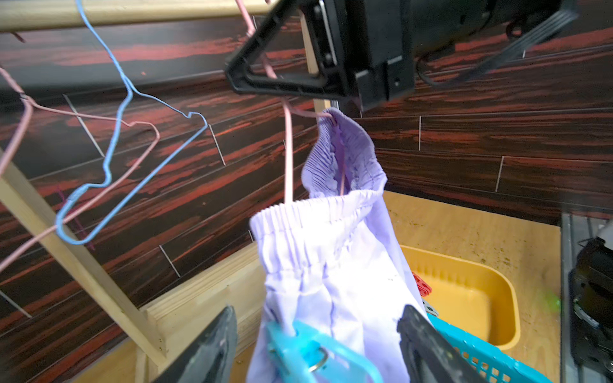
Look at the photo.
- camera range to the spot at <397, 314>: 13.9 cm
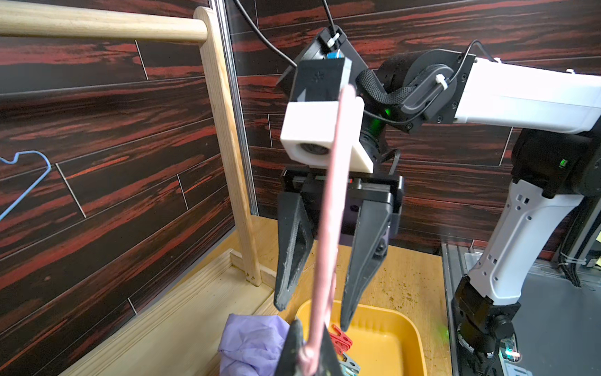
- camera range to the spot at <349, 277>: 17.1 cm
